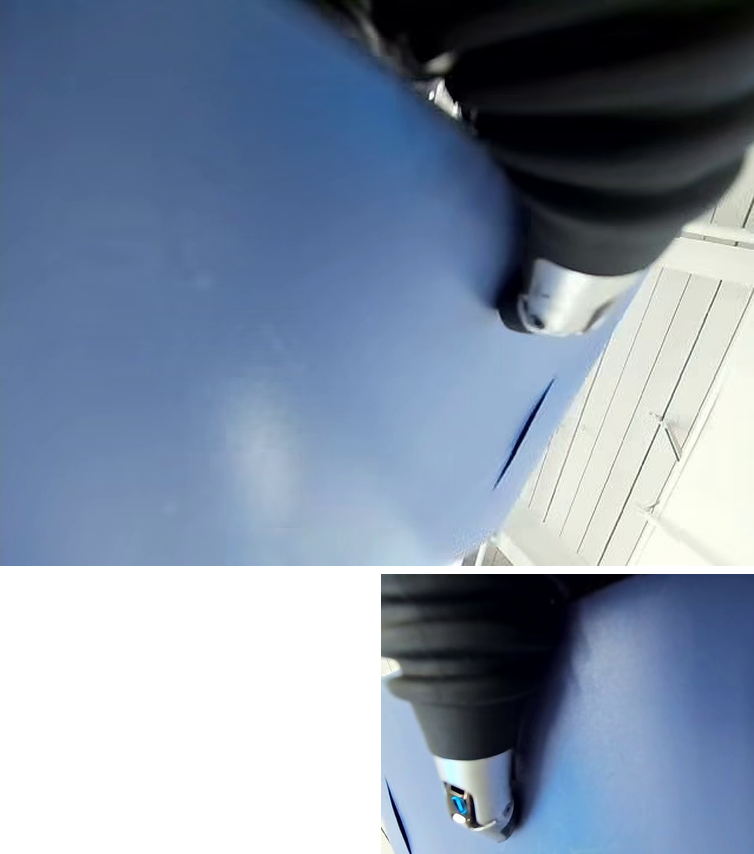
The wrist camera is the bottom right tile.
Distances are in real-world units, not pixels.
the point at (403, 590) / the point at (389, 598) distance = 1 centimeter
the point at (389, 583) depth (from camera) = 11 centimeters
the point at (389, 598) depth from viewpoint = 10 centimeters
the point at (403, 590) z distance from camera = 10 centimeters
